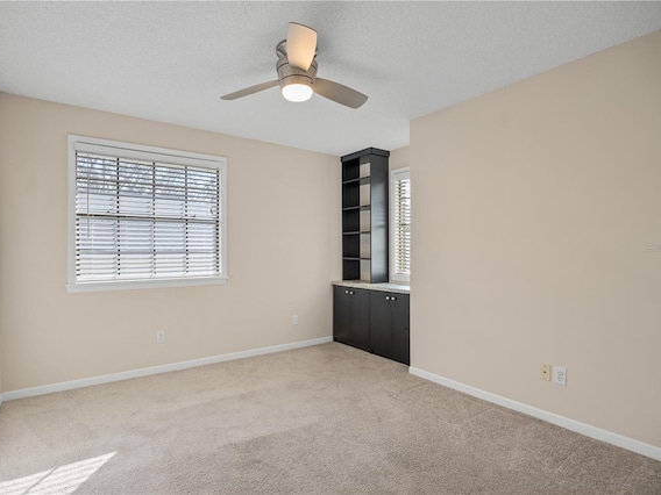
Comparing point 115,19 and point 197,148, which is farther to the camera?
point 197,148

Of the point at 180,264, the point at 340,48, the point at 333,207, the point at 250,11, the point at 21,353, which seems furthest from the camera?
the point at 333,207

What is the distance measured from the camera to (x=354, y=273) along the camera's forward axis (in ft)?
18.1

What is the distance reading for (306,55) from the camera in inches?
82.7

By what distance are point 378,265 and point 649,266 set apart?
2.87m

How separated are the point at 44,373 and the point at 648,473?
4.25m

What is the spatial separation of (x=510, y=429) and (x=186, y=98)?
345 cm

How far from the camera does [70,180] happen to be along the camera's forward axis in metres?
3.41

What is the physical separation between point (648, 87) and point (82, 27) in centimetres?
329

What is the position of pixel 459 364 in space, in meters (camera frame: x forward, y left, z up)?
(3.49, -1.10, -1.00)

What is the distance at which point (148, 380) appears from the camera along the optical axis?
3.66 meters

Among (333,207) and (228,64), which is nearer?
(228,64)

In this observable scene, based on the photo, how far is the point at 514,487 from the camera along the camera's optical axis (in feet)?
6.88

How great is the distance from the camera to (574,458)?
7.83 feet

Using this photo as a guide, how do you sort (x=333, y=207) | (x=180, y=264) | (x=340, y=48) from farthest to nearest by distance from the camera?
(x=333, y=207), (x=180, y=264), (x=340, y=48)

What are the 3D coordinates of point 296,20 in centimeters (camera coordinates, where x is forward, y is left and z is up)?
(219, 19, 124)

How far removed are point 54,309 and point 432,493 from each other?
10.6 feet

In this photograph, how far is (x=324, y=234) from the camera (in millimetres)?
5227

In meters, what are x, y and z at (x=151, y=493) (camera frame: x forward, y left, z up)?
(1.99, 0.90, -1.24)

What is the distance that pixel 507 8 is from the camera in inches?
83.8

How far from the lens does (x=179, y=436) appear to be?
2.59 meters

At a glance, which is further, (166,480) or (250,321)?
(250,321)

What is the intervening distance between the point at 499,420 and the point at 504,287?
963mm
